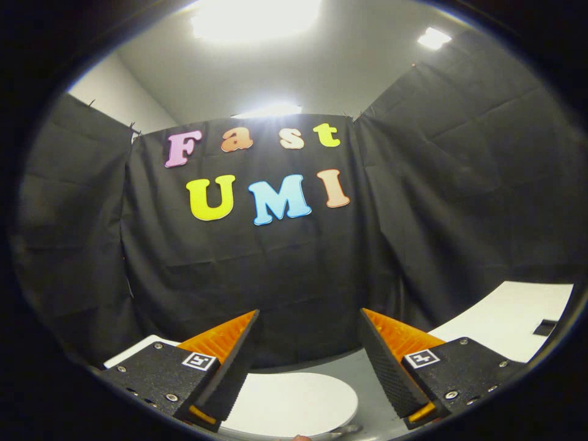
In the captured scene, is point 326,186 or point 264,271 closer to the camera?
point 264,271

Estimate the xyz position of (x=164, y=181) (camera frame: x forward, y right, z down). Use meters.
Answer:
(1.140, -0.885, -0.307)

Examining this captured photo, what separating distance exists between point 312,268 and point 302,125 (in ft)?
4.085

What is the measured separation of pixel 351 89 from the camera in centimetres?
222.5

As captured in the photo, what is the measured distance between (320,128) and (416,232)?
117.6cm

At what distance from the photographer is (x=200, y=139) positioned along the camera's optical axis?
1.287 metres

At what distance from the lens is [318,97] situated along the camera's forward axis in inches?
96.37

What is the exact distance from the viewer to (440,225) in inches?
30.23

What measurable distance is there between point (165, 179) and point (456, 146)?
1.687 meters

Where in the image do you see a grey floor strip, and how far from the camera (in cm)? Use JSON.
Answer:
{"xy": [361, 367], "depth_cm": 87.2}

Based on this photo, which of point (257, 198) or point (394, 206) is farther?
point (257, 198)

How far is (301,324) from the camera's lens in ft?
3.583

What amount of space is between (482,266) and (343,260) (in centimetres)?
83.6

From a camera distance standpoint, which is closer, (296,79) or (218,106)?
(296,79)

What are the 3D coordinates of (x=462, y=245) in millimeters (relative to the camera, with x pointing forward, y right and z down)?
(644, 732, 120)

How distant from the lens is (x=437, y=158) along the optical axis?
771 mm

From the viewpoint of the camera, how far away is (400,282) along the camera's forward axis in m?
1.014

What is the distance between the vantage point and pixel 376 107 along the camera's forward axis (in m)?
1.202

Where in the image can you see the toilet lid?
[290, 404]
